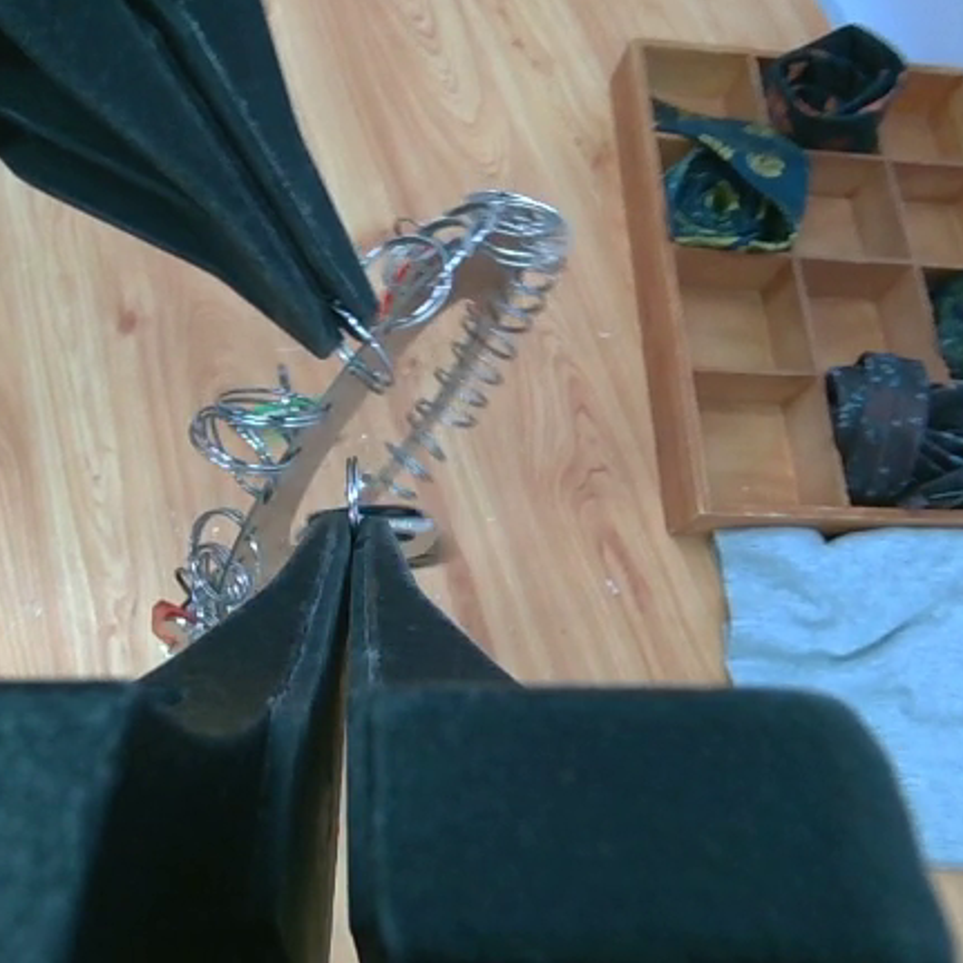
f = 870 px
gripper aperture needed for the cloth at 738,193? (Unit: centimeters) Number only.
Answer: 8.6
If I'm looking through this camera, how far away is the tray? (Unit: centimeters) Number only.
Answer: 57.9
